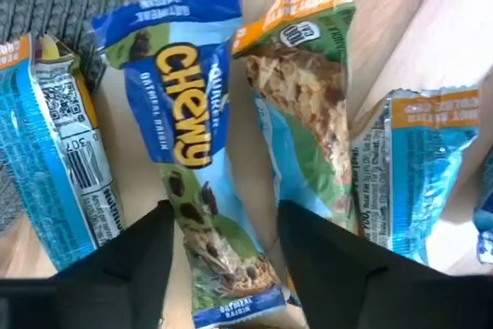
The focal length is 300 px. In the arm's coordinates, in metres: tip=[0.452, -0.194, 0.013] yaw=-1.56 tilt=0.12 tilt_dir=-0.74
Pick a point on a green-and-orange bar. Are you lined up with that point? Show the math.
Green-and-orange bar: at (303, 102)
Spot straight below the gripper: (233, 215)
Offset right in the picture ≈ 0.015 m
Offset up in the picture ≈ 0.041 m
Picture right, in the arm's axes = (cos(yaw), sin(yaw)) = (cos(-1.56), sin(-1.56)) = (0.011, -1.000)
Picture up, in the arm's axes = (-sin(yaw), cos(yaw)) = (1.000, 0.011)
Move = offset right × picture right + offset up × picture up = 0.015 × (0.011, -1.000) + 0.041 × (1.000, 0.011) = (0.041, -0.015) m
New position = tip + move = (0.452, -0.194) + (0.041, -0.015) = (0.493, -0.209) m
Length of the move = √(0.041² + (-0.015)²) = 0.044 m
Lined up (within 0.02 m)? 0.044 ≥ 0.02, so no
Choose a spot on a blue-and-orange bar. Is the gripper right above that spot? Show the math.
Blue-and-orange bar: at (48, 139)
Spot straight below the gripper: (233, 215)
Offset right in the picture ≈ -0.058 m
Offset up in the picture ≈ 0.030 m
Picture right, in the arm's axes = (cos(yaw), sin(yaw)) = (cos(-1.56), sin(-1.56)) = (0.011, -1.000)
Picture up, in the arm's axes = (-sin(yaw), cos(yaw)) = (1.000, 0.011)
Move = offset right × picture right + offset up × picture up = -0.058 × (0.011, -1.000) + 0.030 × (1.000, 0.011) = (0.029, 0.058) m
New position = tip + move = (0.452, -0.194) + (0.029, 0.058) = (0.481, -0.136) m
Length of the move = √(0.029² + 0.058²) = 0.065 m
Lined up (within 0.02 m)? 0.065 ≥ 0.02, so no
